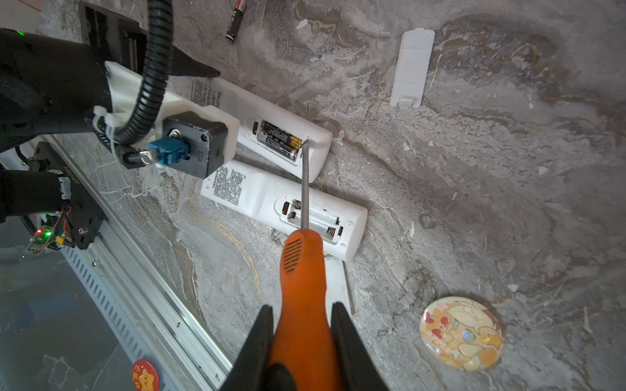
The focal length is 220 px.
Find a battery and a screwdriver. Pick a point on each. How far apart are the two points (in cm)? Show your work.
Battery: pixel (272, 141), depth ≈ 21.6 cm
Screwdriver: pixel (303, 360), depth ≈ 6.5 cm
Offset across the image ≈ 9.7 cm
Depth offset = 21.6 − 6.5 = 15.1 cm
Straight-line distance = √(offset across the image² + depth offset²) = √(9.7² + 15.1²) = 17.9 cm
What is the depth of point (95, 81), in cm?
14.8
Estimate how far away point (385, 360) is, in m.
0.20
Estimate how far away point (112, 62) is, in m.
0.15
